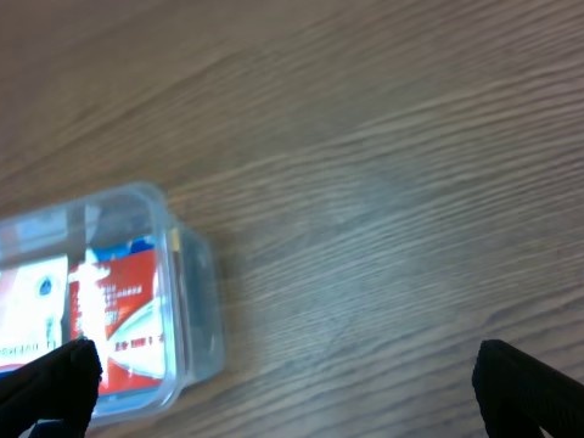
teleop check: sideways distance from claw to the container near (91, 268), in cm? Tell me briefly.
14.1 centimetres to the left.
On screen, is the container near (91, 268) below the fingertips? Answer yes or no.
No.
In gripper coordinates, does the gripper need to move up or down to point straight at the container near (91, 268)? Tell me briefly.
The gripper should go down.
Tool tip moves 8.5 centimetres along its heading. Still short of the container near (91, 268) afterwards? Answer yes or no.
Yes
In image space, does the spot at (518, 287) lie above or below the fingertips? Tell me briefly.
The spot at (518, 287) appears above the fingertips in the 2D image.
